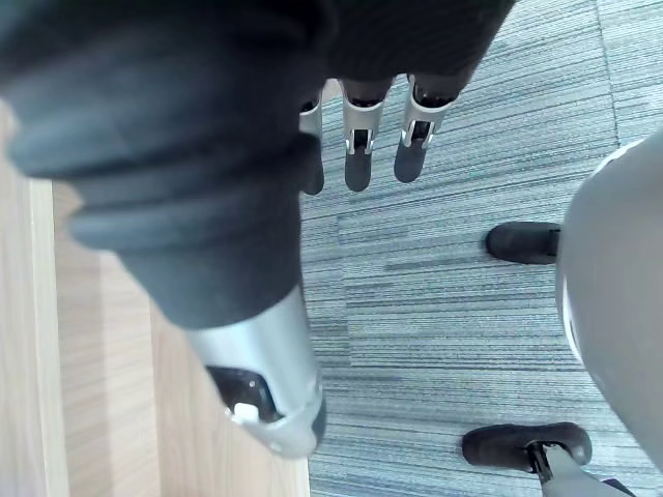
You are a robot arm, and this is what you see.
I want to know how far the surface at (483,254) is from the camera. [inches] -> around 21.8 in
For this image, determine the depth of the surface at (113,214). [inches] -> around 2.0 in
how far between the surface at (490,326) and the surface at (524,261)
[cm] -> around 12.4 cm
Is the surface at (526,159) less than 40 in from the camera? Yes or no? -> yes
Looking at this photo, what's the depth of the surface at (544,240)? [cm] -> around 49.2 cm
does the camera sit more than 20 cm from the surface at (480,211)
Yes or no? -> yes
